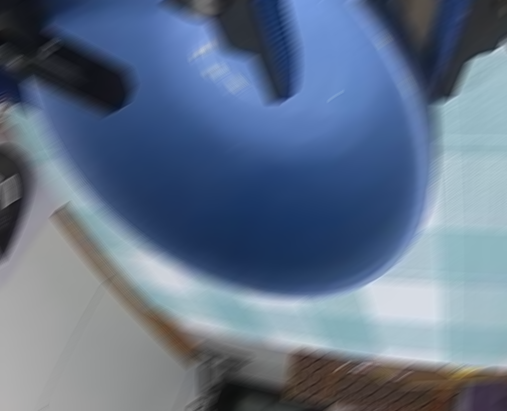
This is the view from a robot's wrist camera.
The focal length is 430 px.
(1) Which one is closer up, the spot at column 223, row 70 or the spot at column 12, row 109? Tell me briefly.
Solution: The spot at column 223, row 70 is closest.
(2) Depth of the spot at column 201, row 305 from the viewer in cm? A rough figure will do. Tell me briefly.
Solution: Roughly 57 centimetres.
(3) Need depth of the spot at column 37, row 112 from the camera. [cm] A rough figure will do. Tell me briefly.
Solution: Around 18 centimetres.
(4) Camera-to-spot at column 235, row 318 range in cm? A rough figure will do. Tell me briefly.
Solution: The spot at column 235, row 318 sits about 56 centimetres away.
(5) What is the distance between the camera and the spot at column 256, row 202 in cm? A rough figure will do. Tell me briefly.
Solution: I'd say 22 centimetres.
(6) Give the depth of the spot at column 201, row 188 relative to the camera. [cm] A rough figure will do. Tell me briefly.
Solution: That's 22 centimetres.
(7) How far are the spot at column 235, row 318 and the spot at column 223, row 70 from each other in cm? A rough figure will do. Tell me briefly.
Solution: 41 centimetres
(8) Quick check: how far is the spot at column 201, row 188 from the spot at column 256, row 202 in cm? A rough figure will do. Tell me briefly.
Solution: It's about 3 centimetres.
